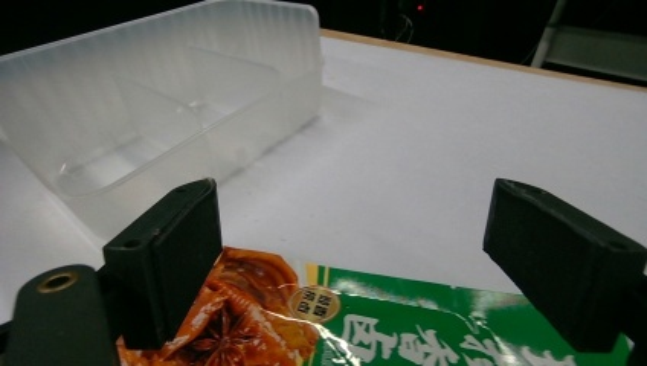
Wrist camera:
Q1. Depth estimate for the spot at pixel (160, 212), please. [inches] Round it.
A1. 3 inches

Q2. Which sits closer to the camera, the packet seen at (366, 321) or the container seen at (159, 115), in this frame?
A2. The packet

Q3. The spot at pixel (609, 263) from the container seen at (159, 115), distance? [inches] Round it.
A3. 11 inches

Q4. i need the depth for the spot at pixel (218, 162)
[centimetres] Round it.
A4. 24 centimetres

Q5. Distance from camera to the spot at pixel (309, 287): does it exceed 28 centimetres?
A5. No

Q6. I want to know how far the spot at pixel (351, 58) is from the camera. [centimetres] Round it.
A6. 43 centimetres

